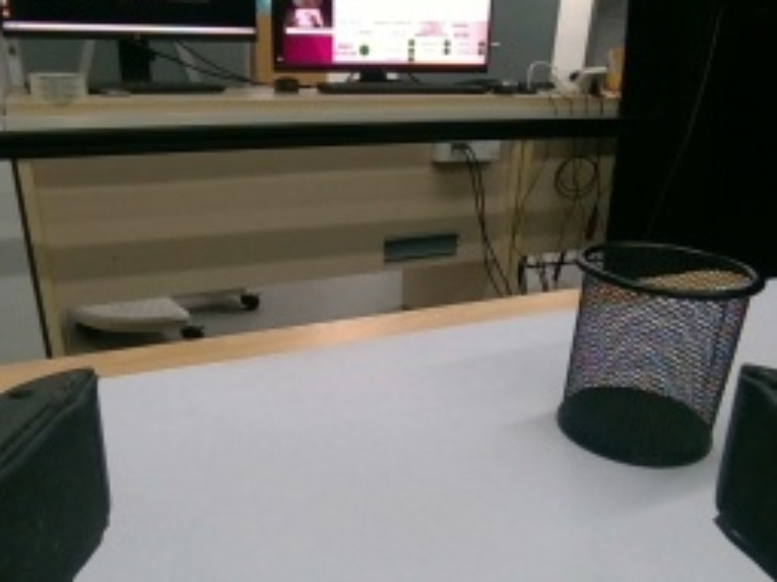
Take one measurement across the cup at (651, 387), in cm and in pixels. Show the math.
Real size ≈ 12.5 cm
Edge pixels: (639, 465), (675, 248)
Apparent size = √((675 − 639)² + (465 − 248)²) = 220 px
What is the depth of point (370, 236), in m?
1.631
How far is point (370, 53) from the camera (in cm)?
177.1
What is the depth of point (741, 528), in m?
0.089
